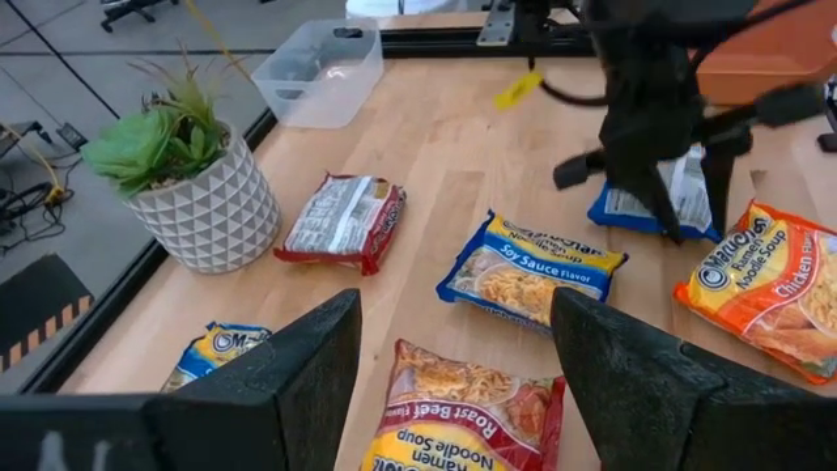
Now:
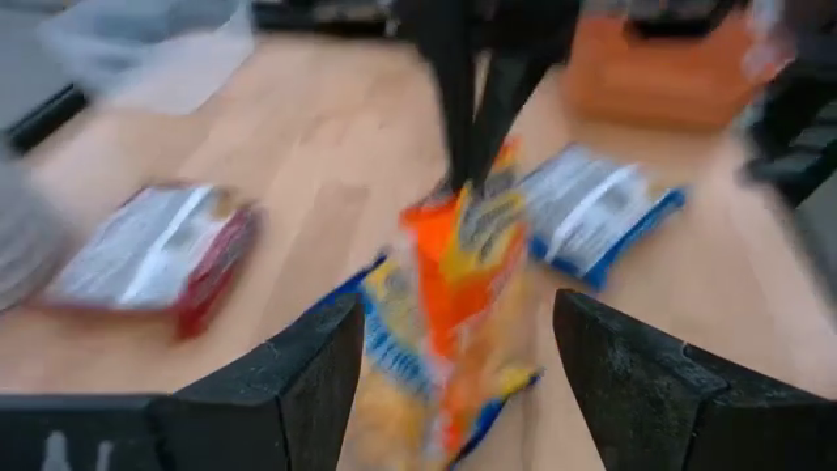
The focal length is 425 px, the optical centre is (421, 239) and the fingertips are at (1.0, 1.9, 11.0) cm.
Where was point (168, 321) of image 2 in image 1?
[356, 263]
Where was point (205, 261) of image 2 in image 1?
[377, 224]
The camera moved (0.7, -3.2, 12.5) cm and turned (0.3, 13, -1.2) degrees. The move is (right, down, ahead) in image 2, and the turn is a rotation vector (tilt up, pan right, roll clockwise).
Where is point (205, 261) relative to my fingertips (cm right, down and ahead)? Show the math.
Match in image 1: (377, 224)
Lens distortion: small
With the camera's turn undone = (377, 224) rotated by (-0.3, -13, 1.2) degrees = (276, 224)
Disparity in x = 276 - 205 = 71 px
Pixels from centre = 276 - 421 = -145 px
Depth = (focal length * move right - pixels from centre * move ahead) / disparity = (425 * 0.7 - (-145) * 12.5) / 71 = (297.5 - (-1812.5)) / 71 = 2110 / 71 = 29.7 cm
Right of the camera = (x - centre x) * depth / focal length = (205 - 421) * 29.7 / 425 = -15.1 cm
Down from the camera = (y - centre y) * depth / focal length = (261 - 239) * 29.7 / 425 = 1.5 cm
Offset = (right, down, depth) - fingertips = (-15.1, 1.5, 29.7) - (1.0, 1.9, 11.0) = (-16.1, -0.4, 18.7) cm
Between the fingers? no
